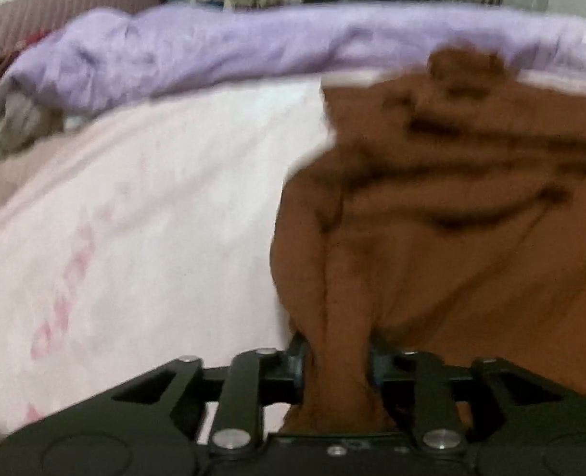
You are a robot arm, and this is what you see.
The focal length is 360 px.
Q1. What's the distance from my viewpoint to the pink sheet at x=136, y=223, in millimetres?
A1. ~307mm

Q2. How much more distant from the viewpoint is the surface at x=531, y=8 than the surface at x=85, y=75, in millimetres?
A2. ~1071mm

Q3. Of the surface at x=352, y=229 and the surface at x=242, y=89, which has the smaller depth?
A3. the surface at x=352, y=229

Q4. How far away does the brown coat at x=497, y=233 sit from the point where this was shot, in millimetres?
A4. ~203mm

